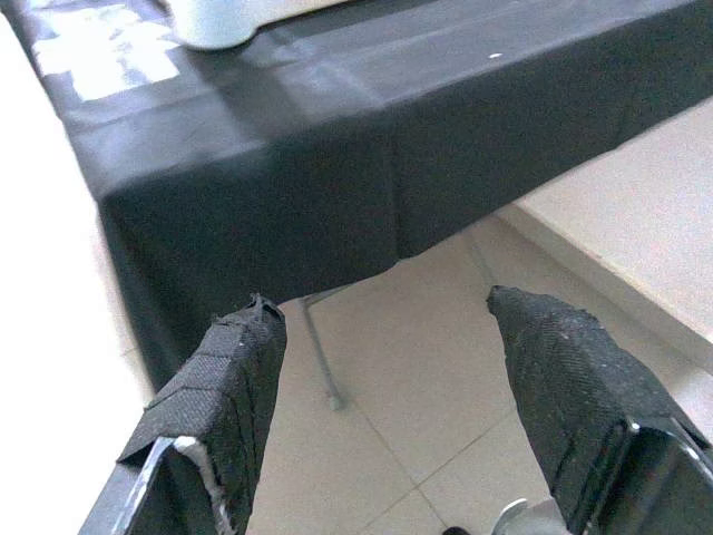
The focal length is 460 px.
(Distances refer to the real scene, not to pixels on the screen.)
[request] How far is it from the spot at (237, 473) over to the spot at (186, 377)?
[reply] 1.7 centimeters
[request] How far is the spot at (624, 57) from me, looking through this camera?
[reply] 35.0 centimeters
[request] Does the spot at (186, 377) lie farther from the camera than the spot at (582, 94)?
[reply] No
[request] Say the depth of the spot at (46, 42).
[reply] 31.2 centimeters
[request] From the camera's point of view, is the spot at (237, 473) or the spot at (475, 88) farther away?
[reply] The spot at (475, 88)
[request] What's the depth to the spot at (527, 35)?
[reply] 33.2 centimeters
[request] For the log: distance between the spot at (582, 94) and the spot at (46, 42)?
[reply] 38.8 centimeters
